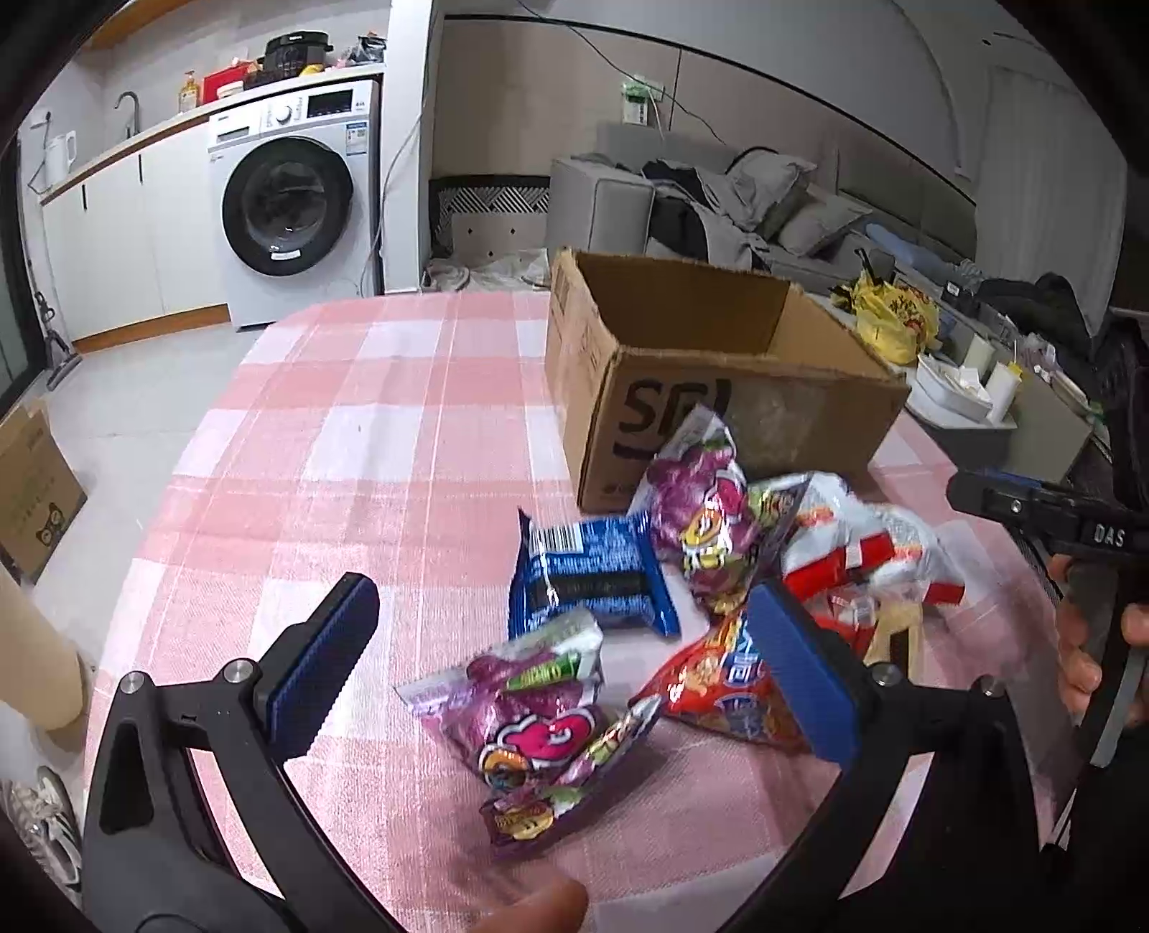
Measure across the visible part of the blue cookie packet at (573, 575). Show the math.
True size ≈ 7.5 cm
Edge pixels: (513, 575), (663, 575)
Size in the image = 663 - 513 = 150 px
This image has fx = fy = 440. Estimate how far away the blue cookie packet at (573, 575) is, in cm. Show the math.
Distance = focal length · true size / size in the image = 440 · 7.5 / 150 = 22.0 cm
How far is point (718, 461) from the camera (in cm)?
20.1
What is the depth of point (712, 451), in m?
0.205
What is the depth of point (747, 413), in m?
0.230
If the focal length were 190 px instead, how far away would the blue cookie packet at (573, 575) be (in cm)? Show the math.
Distance = focal length · true size / size in the image = 190 · 7.5 / 150 = 9.5 cm
